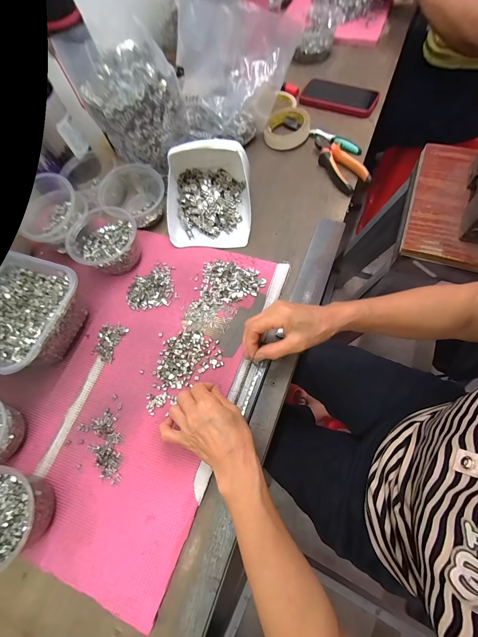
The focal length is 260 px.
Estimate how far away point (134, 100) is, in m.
0.388
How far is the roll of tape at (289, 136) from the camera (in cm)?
55.7
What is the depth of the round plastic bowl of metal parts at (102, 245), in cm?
45.0
